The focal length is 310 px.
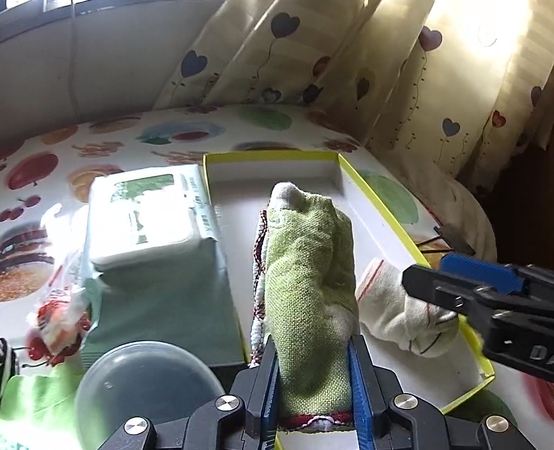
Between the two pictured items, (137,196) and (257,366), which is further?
(137,196)

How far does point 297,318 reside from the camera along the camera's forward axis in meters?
0.10

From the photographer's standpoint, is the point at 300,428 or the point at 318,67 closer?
the point at 300,428

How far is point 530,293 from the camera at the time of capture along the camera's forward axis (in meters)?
0.14

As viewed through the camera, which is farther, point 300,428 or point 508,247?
point 508,247

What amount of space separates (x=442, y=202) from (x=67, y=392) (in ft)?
2.11

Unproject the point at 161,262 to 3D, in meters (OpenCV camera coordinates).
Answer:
(-0.061, 0.018, 0.151)

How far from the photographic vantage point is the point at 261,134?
428 millimetres

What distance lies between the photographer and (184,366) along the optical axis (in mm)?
114

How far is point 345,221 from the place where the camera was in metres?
0.14

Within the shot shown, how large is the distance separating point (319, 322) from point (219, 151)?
31.8 cm

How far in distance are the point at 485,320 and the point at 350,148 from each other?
0.37m

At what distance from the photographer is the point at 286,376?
9.2cm

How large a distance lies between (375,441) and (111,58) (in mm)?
602

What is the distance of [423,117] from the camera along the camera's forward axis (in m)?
0.68

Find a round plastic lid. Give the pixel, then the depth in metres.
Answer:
(148, 393), 0.103 metres

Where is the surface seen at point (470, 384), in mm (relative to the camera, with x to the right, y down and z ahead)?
(137, 110, 161)

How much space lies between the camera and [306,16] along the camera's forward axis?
15.54 inches

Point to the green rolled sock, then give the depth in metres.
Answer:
(309, 292), 0.108 metres
